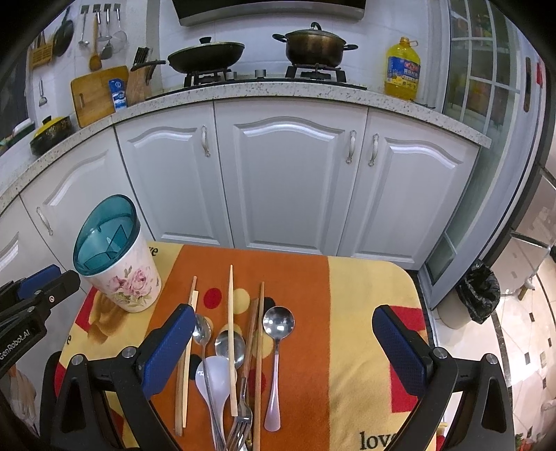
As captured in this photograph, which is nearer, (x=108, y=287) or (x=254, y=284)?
(x=108, y=287)

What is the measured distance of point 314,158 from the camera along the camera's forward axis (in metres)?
0.605

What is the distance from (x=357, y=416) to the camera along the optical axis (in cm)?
17.7

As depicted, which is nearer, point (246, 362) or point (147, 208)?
point (246, 362)

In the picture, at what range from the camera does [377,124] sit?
49.0 cm

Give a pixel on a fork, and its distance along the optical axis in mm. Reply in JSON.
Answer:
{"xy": [241, 423], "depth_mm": 170}

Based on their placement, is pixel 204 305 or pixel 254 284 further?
pixel 254 284

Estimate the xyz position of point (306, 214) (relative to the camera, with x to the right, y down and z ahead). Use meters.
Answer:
(0.097, -0.115, 0.764)

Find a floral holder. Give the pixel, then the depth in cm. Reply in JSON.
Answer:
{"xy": [116, 263], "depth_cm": 19.9}

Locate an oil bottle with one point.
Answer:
[402,67]

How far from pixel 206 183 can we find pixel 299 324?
0.628 metres

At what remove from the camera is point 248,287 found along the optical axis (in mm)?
315

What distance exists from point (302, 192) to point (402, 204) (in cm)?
36.1

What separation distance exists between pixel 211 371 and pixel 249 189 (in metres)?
0.610

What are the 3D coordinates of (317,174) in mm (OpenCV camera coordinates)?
(117, -229, 643)

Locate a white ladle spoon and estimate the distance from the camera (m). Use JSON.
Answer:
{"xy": [217, 381], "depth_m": 0.206}

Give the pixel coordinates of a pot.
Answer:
(314,45)

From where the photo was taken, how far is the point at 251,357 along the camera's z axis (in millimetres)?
237

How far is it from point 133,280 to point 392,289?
1.251 feet

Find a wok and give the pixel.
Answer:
[206,55]

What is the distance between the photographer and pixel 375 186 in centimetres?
63.8

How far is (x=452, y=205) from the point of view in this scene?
616mm

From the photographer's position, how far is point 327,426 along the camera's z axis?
0.172 meters
